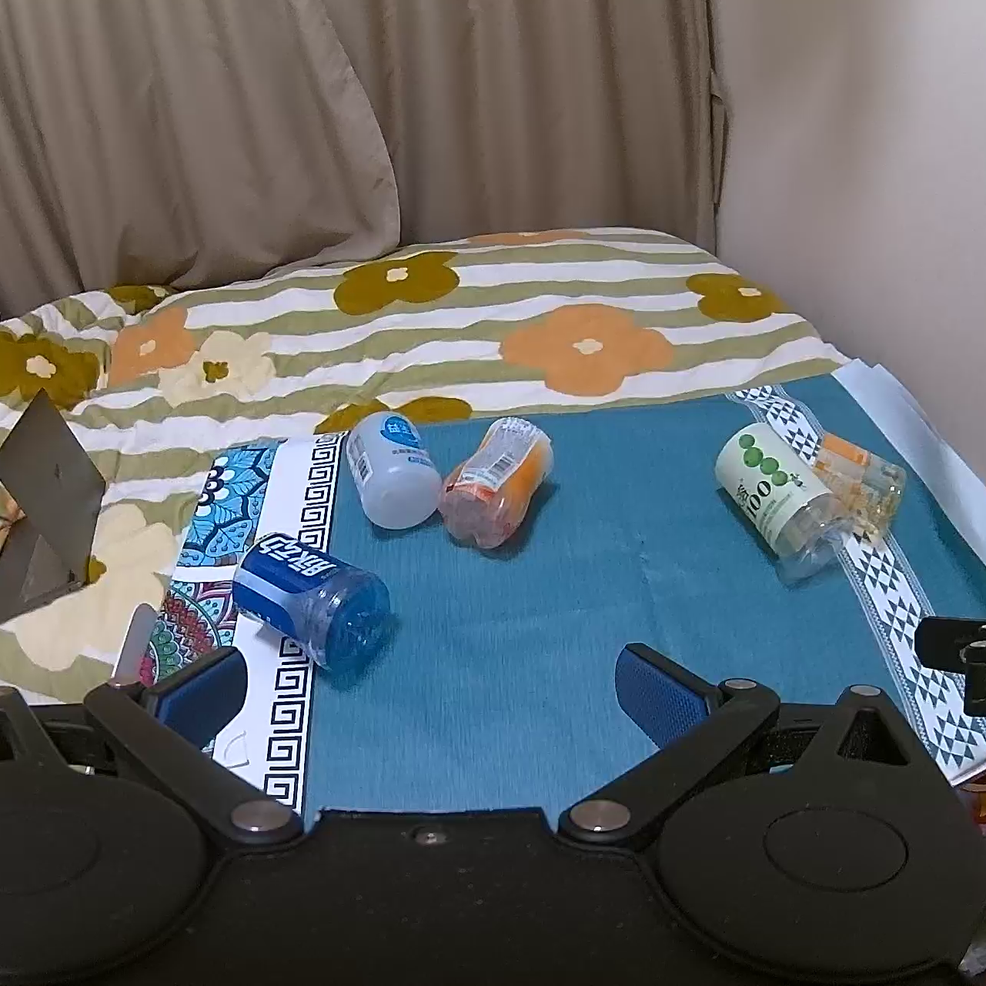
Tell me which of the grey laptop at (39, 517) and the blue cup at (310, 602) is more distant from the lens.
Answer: The grey laptop is the more distant one.
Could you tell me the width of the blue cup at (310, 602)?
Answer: That'd be about 2.3in.
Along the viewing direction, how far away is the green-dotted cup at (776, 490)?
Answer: It's 13.7in away.
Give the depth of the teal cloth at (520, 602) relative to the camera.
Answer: It's about 15.1in away.
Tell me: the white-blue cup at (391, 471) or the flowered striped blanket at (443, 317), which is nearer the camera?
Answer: The nearer one is the white-blue cup.
